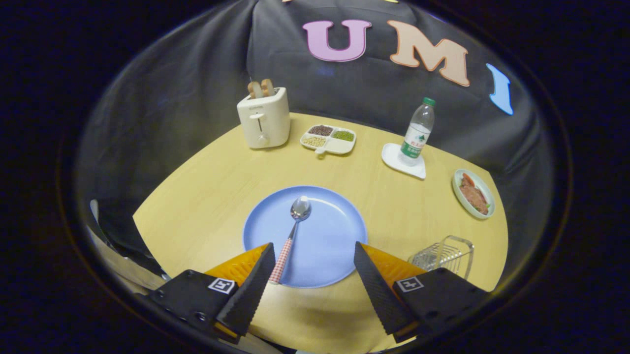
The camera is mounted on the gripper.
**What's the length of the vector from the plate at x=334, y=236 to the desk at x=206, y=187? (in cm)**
Approximately 34.3 cm.

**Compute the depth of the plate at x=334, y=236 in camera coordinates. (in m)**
0.267 m, roughly.

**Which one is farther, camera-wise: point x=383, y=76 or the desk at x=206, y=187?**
Point x=383, y=76 is further.

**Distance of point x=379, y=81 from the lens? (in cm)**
I'd say 47.5 cm.

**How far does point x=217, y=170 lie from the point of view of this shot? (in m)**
Point x=217, y=170 sits about 0.391 m away.

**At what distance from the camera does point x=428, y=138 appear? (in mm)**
554 mm from the camera.

